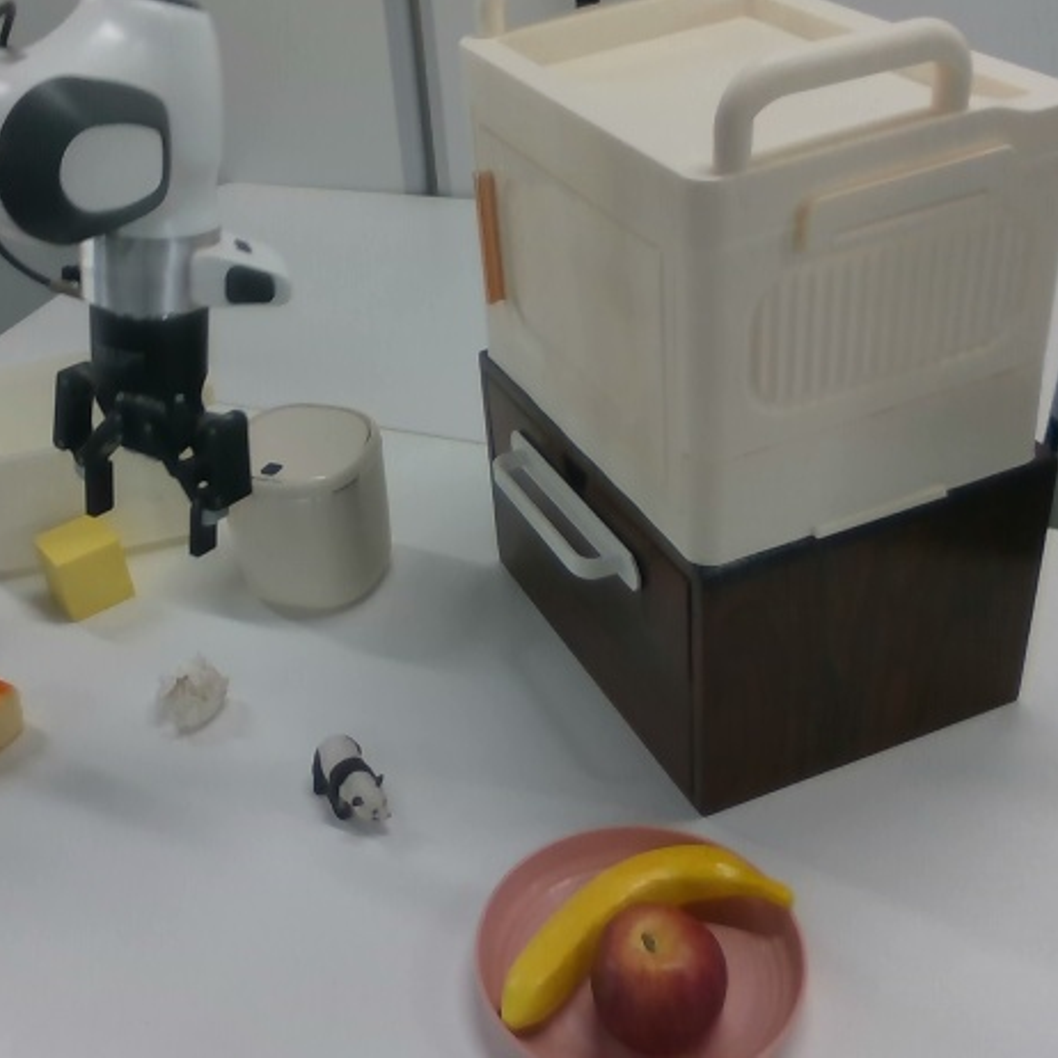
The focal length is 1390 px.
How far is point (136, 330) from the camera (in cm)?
85.0
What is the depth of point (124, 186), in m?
0.759
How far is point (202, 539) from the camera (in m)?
0.919
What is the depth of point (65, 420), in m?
0.942
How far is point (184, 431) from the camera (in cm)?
88.9
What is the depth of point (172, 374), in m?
0.869
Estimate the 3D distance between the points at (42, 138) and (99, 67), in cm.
6.1
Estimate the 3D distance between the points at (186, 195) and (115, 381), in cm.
12.6
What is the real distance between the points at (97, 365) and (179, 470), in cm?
8.4
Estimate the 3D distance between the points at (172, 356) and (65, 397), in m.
0.111
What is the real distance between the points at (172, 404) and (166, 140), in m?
0.174
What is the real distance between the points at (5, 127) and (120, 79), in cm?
7.7
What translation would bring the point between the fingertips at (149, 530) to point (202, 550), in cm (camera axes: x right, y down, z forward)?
4.0, 1.3, -2.7
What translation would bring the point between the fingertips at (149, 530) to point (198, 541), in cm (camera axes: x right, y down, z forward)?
3.8, 0.7, -3.5
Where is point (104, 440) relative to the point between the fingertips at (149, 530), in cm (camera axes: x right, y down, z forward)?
-2.5, -6.0, -3.1
